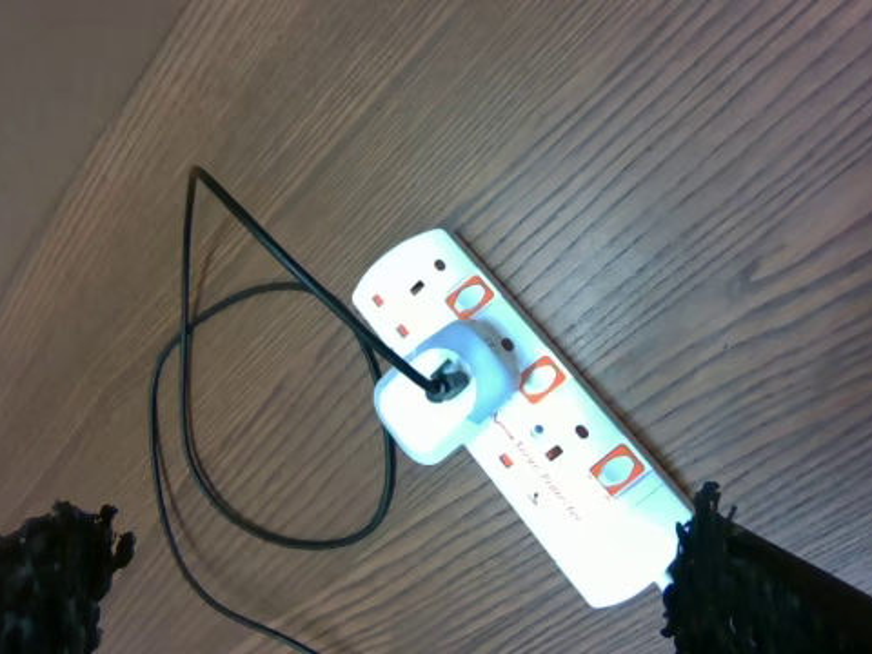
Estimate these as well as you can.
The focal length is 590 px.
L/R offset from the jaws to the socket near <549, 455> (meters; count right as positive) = +0.073
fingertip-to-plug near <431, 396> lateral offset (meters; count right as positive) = +0.013
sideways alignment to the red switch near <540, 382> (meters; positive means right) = +0.069
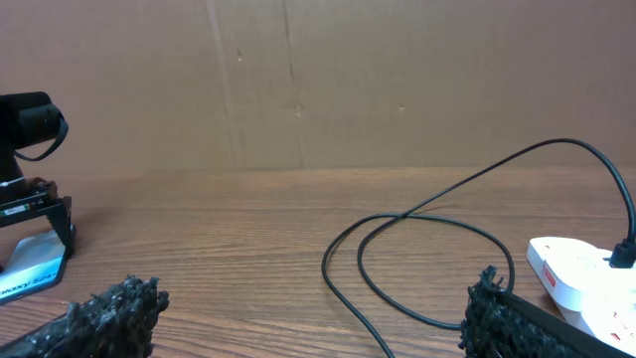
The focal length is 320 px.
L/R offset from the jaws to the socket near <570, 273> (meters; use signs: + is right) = +0.215
